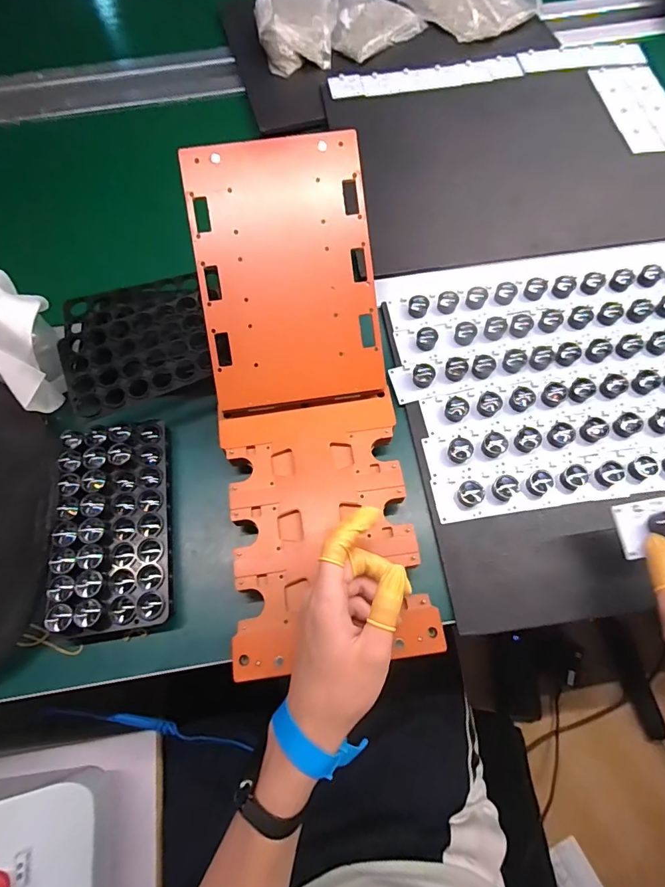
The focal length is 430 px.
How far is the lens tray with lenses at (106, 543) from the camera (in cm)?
40.7
